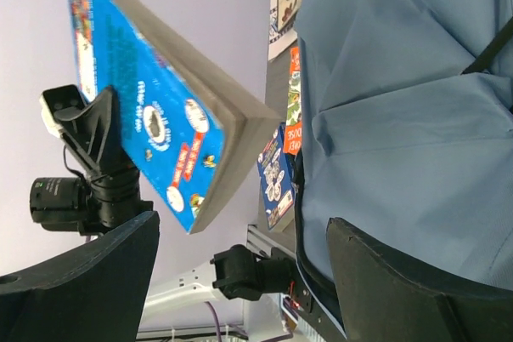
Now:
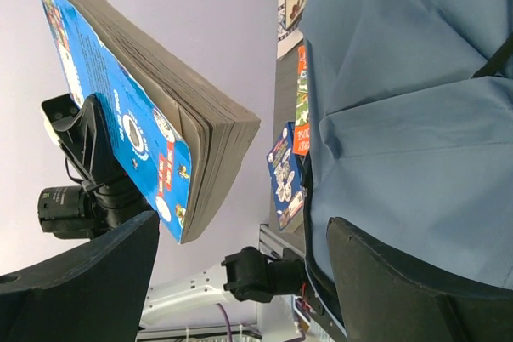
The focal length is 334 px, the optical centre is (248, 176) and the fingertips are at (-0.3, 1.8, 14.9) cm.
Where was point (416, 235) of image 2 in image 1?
[405, 229]
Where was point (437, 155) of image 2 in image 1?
[427, 150]
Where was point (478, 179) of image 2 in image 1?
[465, 173]
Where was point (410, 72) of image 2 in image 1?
[402, 69]
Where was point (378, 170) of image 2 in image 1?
[369, 166]
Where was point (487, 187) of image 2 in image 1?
[473, 180]
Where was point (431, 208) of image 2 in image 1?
[419, 202]
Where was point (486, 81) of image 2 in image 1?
[474, 77]
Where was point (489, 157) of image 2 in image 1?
[476, 152]
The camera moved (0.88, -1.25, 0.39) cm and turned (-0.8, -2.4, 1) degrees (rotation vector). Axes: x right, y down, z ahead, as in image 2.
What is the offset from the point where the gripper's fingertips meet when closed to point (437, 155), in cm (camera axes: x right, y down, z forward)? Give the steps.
Match in image 1: (427, 150)
Lens distortion: small
Corrected for the turn = (427, 150) rotated by (0.8, 2.4, -1) degrees = (445, 141)
Disparity in y = 141 − 155 = -14 px
Pixels from centre = 141 − 176 = -35 px
Depth = (focal length × move down − pixels from centre × move ahead) ÷ disparity = (334 × (-1.25) − (-35) × 0.39) ÷ (-14) = (-417.5 − (-13.65)) ÷ (-14) = -403.85 ÷ (-14) = 28.8 cm
Right of the camera ≈ 16.5 cm
Down from the camera ≈ -1.9 cm
Offset = (right, down, depth) − fingertips = (16.5, -1.9, 28.8) − (-0.3, 1.8, 14.9) = (16.8, -3.7, 13.9) cm
Is that point where the fingertips would close? no
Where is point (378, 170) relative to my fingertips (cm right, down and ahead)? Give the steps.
Match in image 1: (369, 166)
Lens distortion: small
Corrected for the turn = (369, 166) rotated by (0.8, 2.4, -1) degrees = (385, 159)
Disparity in y = 159 − 170 = -11 px
Pixels from centre = 159 − 176 = -17 px
Depth = (focal length × move down − pixels from centre × move ahead) ÷ disparity = (334 × (-1.25) − (-17) × 0.39) ÷ (-11) = (-417.5 − (-6.63)) ÷ (-11) = -410.87 ÷ (-11) = 37.4 cm
Right of the camera = (x − centre x) × depth ÷ focal length = (378 − 248) × 37.4 ÷ 334 = 14.6 cm
Down from the camera = (y − centre y) × depth ÷ focal length = (170 − 176) × 37.4 ÷ 334 = -0.7 cm
Offset = (right, down, depth) − fingertips = (14.6, -0.7, 37.4) − (-0.3, 1.8, 14.9) = (14.9, -2.5, 22.5) cm
Is that point where the fingertips would close? no
